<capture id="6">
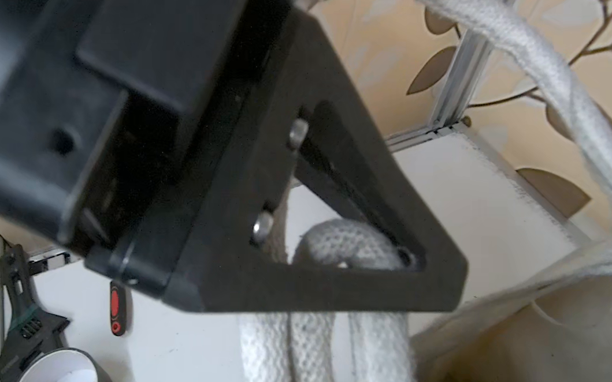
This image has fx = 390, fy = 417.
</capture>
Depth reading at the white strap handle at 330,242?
0.102 m
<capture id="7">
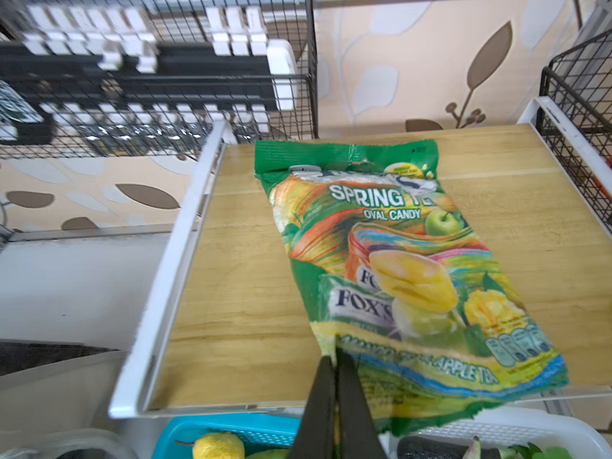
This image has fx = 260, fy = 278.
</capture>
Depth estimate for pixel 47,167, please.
0.555 m
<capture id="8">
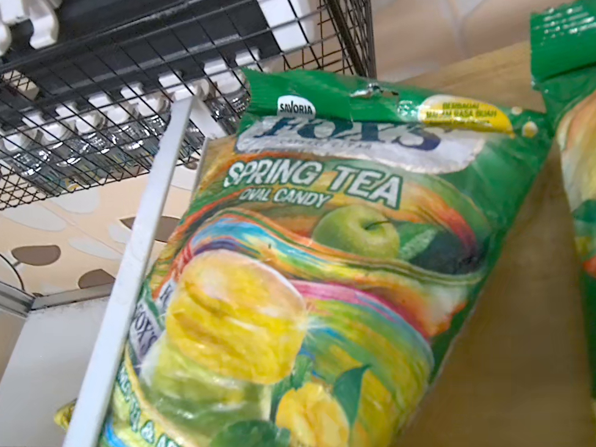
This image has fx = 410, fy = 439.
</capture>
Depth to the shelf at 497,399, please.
0.101 m
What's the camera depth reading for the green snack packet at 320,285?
0.096 m
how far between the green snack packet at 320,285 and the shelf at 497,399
0.057 m
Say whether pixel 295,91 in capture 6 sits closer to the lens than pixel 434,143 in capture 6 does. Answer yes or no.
Yes
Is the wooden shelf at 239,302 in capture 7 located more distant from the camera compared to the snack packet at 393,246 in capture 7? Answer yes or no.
Yes
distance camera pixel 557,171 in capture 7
0.185 m
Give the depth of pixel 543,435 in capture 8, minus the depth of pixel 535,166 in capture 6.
-0.547 m
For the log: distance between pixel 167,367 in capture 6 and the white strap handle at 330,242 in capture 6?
0.366 m
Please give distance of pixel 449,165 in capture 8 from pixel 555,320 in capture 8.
0.050 m
